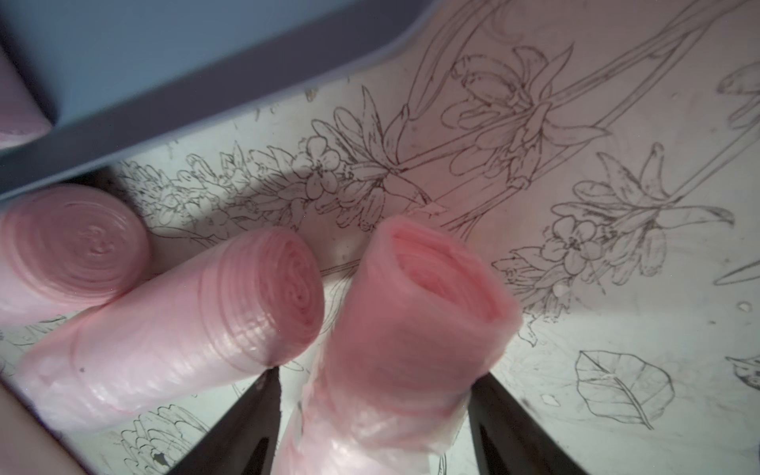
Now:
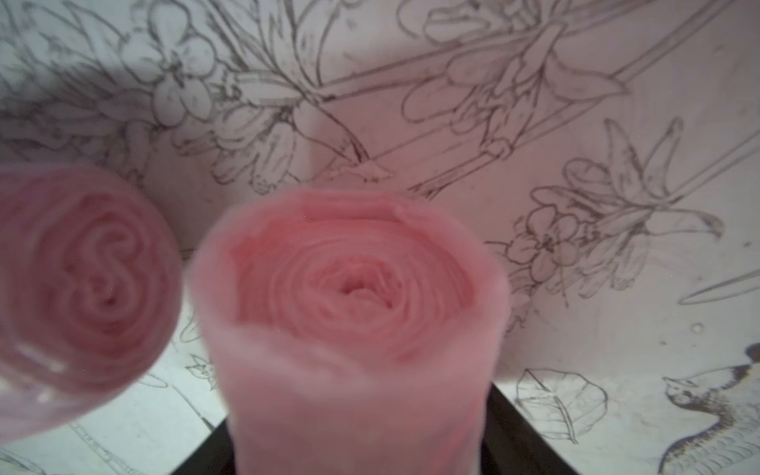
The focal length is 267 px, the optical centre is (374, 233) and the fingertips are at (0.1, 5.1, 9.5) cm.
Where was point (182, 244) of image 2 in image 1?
[320, 266]
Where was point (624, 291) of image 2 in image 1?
[655, 276]
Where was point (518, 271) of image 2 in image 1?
[554, 267]
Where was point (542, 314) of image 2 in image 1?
[583, 301]
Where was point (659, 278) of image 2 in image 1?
[685, 263]
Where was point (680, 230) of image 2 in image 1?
[691, 222]
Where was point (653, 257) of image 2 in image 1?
[673, 246]
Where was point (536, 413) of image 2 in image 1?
[600, 394]
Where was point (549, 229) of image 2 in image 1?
[572, 233]
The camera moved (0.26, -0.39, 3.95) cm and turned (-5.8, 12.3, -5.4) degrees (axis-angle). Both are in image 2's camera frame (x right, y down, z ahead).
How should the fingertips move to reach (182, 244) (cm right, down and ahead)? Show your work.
Match in image 1: (320, 266)
Lens distortion: small
Without the rotation = (320, 266) rotated by (5.8, -12.3, 5.4) degrees = (255, 232)
Disparity in x = 255 - 182 = 73 px
Pixels from centre = 255 - 374 = -119 px
Depth = (focal length × move right - pixels from centre × move ahead) / disparity = (267 × 0.26 - (-119) × 3.95) / 73 = (69.42 - (-470.05)) / 73 = 539.47 / 73 = 7.4 cm
Right of the camera = (x - centre x) × depth / focal length = (182 - 374) × 7.4 / 267 = -5.3 cm
Down from the camera = (y - centre y) × depth / focal length = (244 - 233) × 7.4 / 267 = 0.3 cm
Offset = (right, down, depth) - fingertips = (-5.3, 0.3, 7.4) - (0.1, 5.1, 9.5) = (-5.4, -4.8, -2.1) cm
Would closing now pinch that exact spot? no
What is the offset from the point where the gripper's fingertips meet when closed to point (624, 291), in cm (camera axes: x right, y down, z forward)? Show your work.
Match in image 1: (655, 276)
Lens distortion: small
Without the rotation = (655, 276) rotated by (5.8, -12.3, 5.4) degrees = (550, 263)
Disparity in x = 550 - 624 = -74 px
Pixels from centre = 550 - 374 = 176 px
Depth = (focal length × move right - pixels from centre × move ahead) / disparity = (267 × 0.26 - 176 × 3.95) / (-74) = (69.42 - 695.2) / (-74) = -625.78 / (-74) = 8.5 cm
Right of the camera ≈ 8.0 cm
Down from the camera ≈ 1.7 cm
Offset = (right, down, depth) - fingertips = (8.0, 1.7, 8.5) - (0.1, 5.1, 9.5) = (7.9, -3.4, -1.0) cm
Would closing now pinch that exact spot? no
